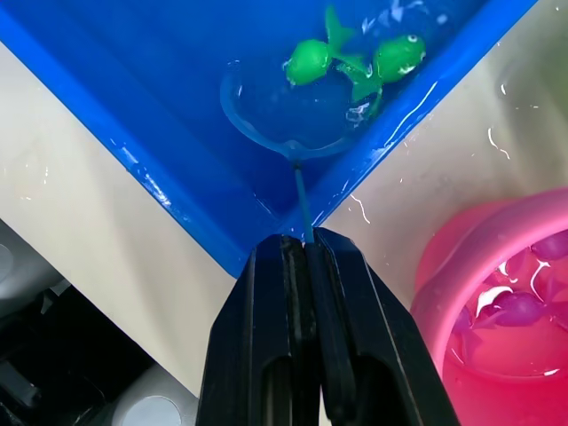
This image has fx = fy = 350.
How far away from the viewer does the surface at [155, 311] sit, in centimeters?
approx. 22.9 centimeters
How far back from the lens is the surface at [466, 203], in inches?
approx. 7.1 inches
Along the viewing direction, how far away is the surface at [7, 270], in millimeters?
approx. 382 millimeters
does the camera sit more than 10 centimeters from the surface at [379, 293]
no
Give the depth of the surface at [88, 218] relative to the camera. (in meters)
approx. 0.228 meters
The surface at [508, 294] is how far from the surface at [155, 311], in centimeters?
approx. 20.7 centimeters
